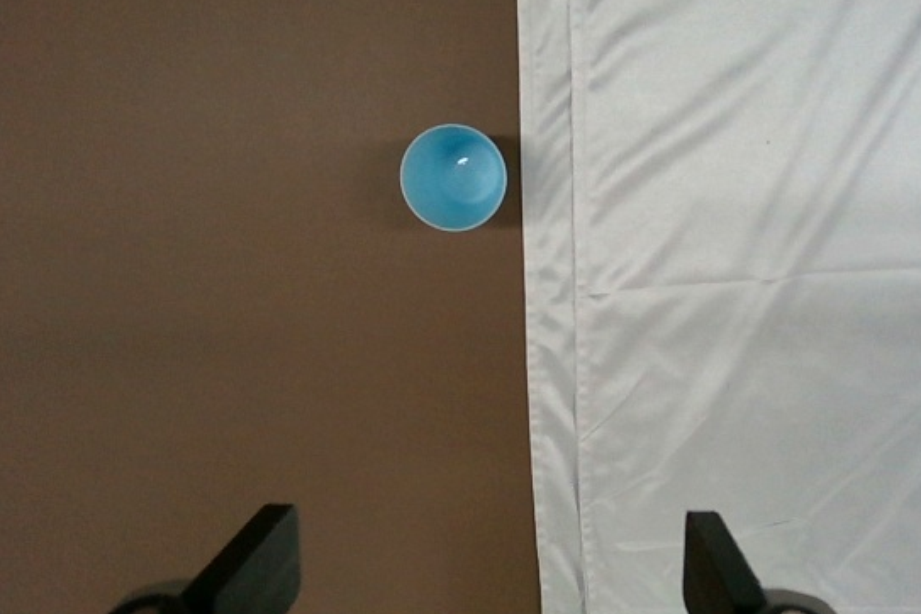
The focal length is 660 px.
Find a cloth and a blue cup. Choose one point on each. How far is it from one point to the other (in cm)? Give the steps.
Cloth: at (798, 82), depth: about 52.5 cm
Blue cup: at (452, 167), depth: about 55.2 cm
Gap in the image plane: about 28.8 cm
Depth gap = 55.2 - 52.5 = 2.7 cm
Distance = sqrt(gap in the image plane^2 + depth gap^2) = sqrt(28.8^2 + 2.7^2) = 28.9 cm
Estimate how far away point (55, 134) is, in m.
0.56
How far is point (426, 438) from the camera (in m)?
0.61
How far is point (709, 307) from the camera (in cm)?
56.8
